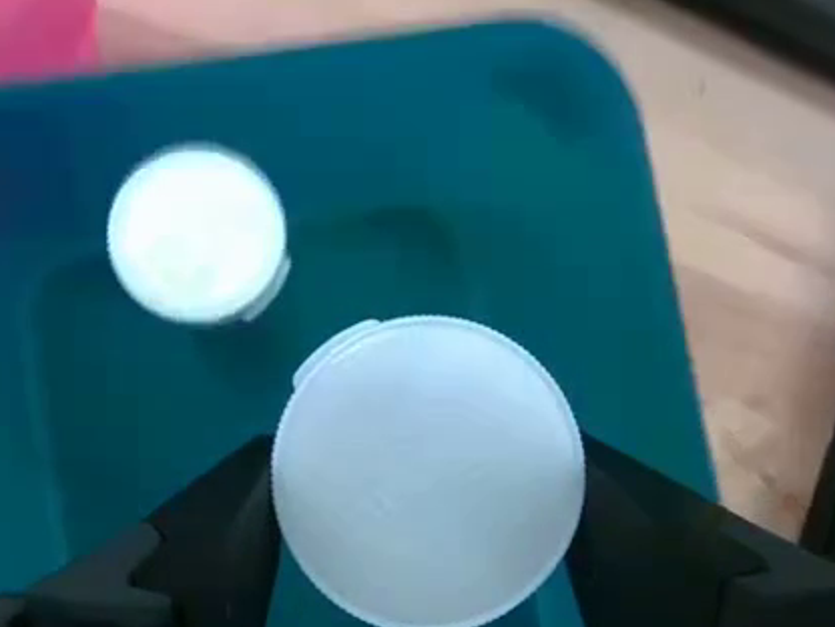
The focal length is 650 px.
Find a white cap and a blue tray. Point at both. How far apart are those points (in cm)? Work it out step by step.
White cap: at (432, 461), depth ≈ 9.4 cm
Blue tray: at (21, 408), depth ≈ 14.5 cm
Difference in the image plane ≈ 8.4 cm
Depth difference = 14.5 − 9.4 = 5.1 cm
Straight-line distance = √(difference in the image plane² + depth difference²) = √(8.4² + 5.1²) = 9.8 cm
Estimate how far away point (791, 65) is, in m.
0.182
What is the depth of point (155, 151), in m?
0.111
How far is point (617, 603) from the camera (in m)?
0.078
